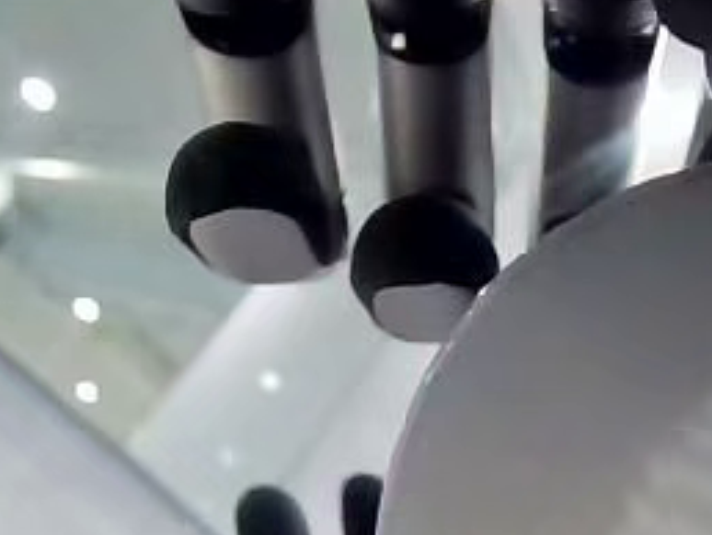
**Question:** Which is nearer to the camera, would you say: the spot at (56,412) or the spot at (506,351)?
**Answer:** the spot at (506,351)

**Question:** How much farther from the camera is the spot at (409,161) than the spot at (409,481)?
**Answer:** 53 mm

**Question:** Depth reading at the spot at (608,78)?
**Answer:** 121 mm

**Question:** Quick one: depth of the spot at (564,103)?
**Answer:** 127 mm

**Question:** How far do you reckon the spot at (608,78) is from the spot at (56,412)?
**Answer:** 528 mm

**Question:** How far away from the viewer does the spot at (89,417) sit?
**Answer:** 600 mm

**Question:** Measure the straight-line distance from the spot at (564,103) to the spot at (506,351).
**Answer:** 68 mm

